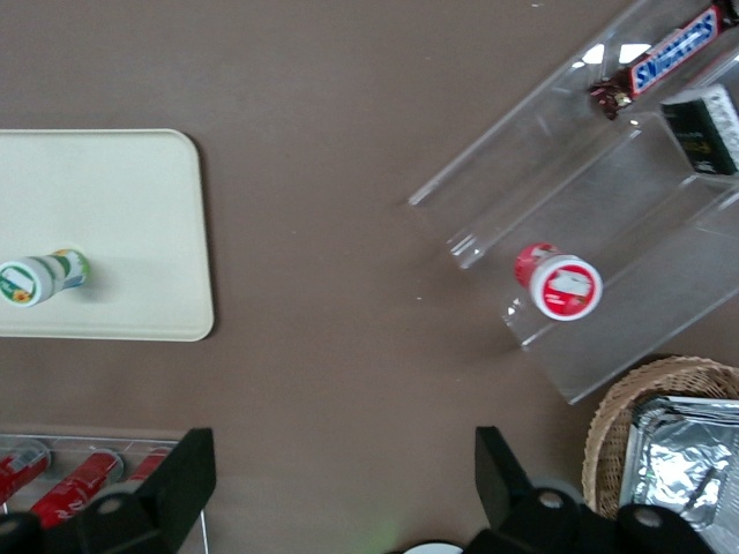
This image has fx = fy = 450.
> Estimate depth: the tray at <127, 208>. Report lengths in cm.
54.9
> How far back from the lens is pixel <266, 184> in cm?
53.3
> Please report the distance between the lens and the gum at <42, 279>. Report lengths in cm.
49.9
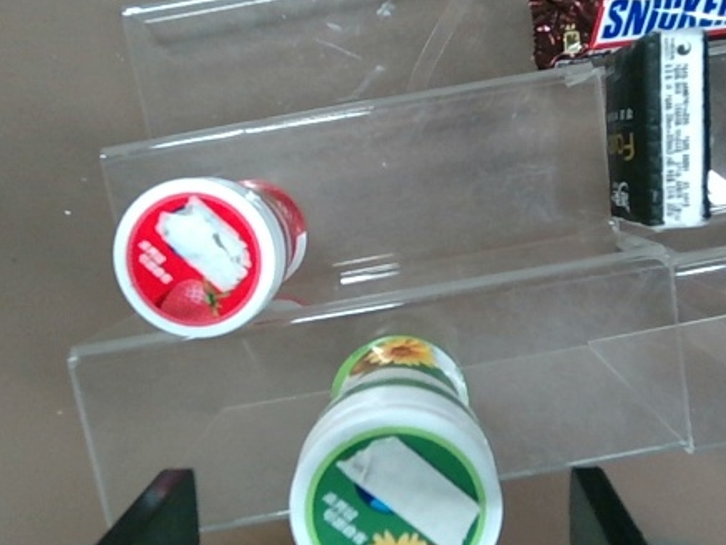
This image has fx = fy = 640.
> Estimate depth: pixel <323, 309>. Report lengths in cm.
24.6
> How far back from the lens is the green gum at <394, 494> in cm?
15.9
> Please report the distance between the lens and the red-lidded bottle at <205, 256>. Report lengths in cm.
21.9
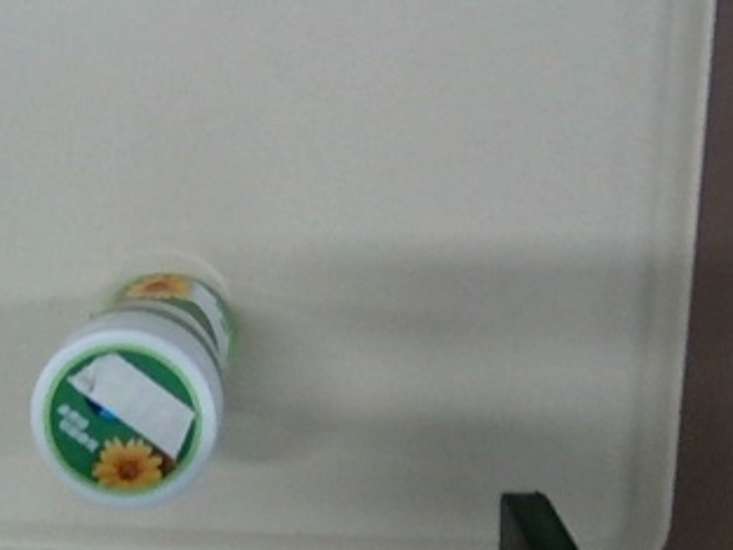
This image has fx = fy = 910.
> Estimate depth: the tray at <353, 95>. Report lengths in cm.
32.8
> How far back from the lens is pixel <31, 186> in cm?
32.7
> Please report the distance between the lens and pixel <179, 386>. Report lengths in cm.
26.2
